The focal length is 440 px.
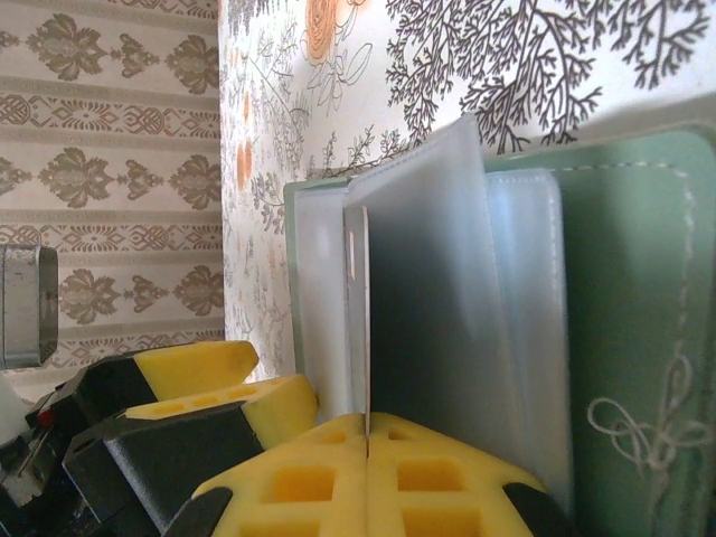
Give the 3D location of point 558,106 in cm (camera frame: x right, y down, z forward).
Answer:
(3.0, -2.5, 6.7)

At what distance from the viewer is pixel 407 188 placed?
10.1 cm

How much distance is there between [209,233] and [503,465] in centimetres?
55.4

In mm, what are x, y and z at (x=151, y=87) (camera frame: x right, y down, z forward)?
(-250, -215, 517)

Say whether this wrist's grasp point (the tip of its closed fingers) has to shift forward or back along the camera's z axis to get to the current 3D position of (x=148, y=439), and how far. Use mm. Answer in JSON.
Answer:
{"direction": "forward", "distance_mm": 25}

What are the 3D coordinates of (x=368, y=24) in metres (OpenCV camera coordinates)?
(0.002, -0.072, 0.127)

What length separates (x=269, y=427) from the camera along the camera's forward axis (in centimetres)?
13.6

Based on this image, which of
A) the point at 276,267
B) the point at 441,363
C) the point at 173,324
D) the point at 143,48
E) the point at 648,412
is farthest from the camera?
the point at 173,324

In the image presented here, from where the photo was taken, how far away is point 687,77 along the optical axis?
5.0cm

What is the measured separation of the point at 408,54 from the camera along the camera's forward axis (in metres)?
0.11

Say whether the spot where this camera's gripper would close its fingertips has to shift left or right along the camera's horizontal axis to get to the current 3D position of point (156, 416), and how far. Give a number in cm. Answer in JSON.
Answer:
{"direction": "left", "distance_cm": 6.2}

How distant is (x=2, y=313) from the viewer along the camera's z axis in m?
0.14

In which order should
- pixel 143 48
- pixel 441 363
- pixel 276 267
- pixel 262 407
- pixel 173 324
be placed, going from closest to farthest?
pixel 441 363 < pixel 262 407 < pixel 276 267 < pixel 143 48 < pixel 173 324

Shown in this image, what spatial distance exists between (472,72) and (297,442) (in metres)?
0.08

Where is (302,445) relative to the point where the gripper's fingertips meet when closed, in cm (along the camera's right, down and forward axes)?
(-1.1, -0.5, -1.8)

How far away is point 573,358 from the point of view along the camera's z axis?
0.213 feet

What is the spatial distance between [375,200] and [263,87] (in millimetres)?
186

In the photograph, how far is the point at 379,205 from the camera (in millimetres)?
115

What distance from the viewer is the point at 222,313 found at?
59.3 centimetres

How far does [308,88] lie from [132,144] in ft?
1.40

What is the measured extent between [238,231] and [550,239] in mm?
345

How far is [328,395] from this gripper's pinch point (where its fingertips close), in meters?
0.06

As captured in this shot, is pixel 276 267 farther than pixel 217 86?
No

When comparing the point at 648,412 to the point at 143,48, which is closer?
the point at 648,412

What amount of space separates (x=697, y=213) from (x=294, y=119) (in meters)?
0.18

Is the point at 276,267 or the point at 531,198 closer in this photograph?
the point at 531,198

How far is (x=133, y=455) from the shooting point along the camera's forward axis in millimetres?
116
